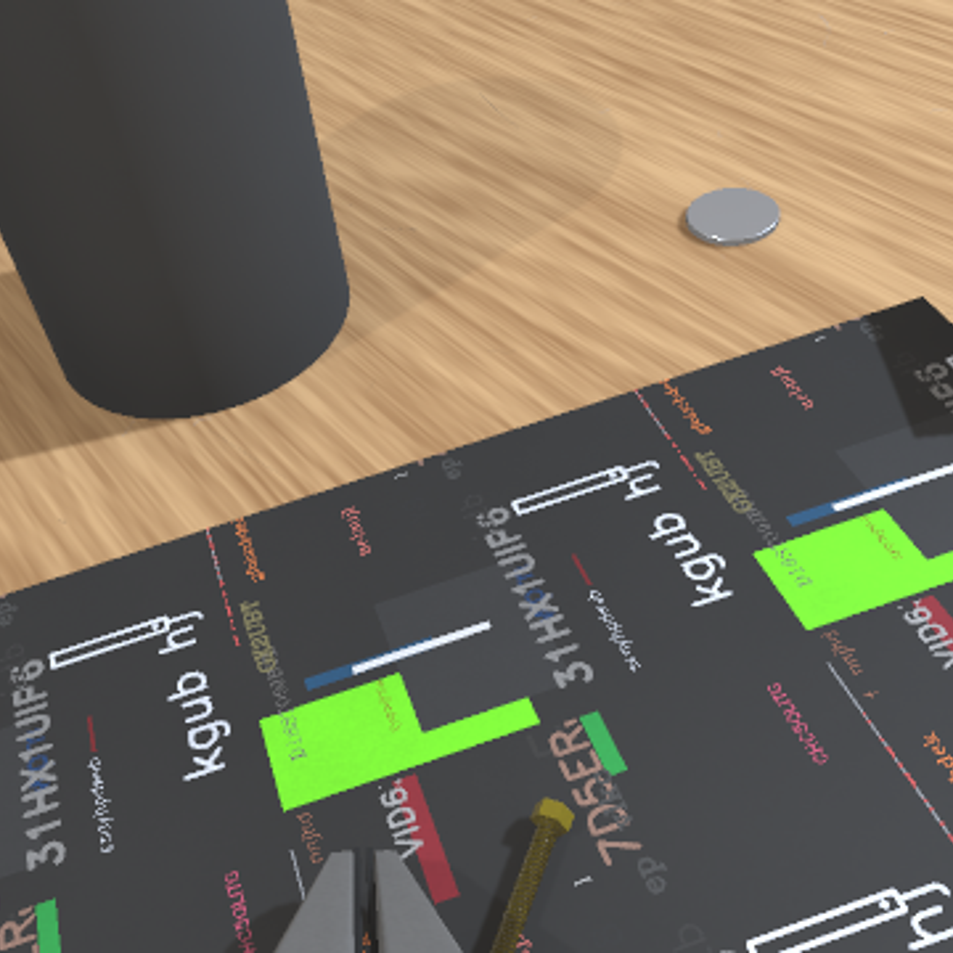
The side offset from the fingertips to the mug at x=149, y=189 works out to 4 cm left.
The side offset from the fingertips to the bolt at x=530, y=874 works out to 2 cm right.
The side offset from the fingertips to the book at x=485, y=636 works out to 2 cm right.
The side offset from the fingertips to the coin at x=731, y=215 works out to 9 cm right.
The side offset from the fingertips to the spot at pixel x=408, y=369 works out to 1 cm right.
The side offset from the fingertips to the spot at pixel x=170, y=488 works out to 4 cm left.
